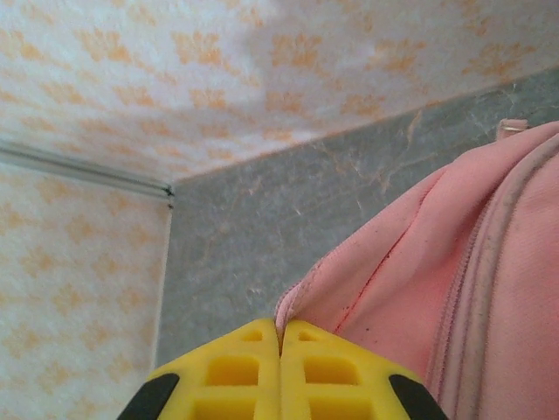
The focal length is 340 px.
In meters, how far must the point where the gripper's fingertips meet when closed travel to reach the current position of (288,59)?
0.302

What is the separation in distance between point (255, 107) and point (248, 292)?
0.930 feet

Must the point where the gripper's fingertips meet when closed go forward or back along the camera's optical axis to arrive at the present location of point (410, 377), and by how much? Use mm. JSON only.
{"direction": "back", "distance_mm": 31}

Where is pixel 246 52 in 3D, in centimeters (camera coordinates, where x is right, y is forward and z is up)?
(-3.5, 33.0, 14.9)

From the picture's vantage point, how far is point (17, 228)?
2.056 feet

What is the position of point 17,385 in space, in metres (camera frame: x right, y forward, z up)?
(-0.474, 0.605, -0.317)

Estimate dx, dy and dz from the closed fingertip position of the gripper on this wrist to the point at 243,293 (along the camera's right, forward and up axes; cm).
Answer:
(-6.5, 45.6, -10.4)

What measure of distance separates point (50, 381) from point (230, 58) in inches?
26.93

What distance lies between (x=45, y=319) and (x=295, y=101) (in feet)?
2.044

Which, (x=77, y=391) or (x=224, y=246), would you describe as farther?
(x=77, y=391)

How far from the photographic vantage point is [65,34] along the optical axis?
12.63 inches

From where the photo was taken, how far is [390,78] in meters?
0.353

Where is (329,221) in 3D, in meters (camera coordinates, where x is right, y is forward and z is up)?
(0.062, 0.458, -0.020)

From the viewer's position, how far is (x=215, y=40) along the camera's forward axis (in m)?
0.316

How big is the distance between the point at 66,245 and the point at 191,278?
0.267m

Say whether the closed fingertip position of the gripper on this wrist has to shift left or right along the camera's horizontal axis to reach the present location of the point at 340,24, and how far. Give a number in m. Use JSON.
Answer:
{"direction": "right", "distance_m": 0.048}

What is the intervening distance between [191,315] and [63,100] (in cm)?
40.9

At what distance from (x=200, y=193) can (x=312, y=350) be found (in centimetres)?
64.7

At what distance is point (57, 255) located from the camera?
668 mm

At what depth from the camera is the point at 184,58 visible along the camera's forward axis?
1.131 ft

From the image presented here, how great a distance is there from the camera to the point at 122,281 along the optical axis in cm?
75.3

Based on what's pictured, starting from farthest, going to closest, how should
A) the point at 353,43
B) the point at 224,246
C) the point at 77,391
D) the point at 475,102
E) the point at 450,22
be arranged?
the point at 77,391
the point at 224,246
the point at 475,102
the point at 353,43
the point at 450,22

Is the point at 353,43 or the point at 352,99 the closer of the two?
the point at 353,43

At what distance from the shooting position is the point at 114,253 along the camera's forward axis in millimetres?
749

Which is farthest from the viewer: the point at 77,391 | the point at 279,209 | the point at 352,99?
the point at 77,391

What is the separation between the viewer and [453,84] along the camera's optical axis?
353 millimetres

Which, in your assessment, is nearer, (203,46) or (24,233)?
(203,46)
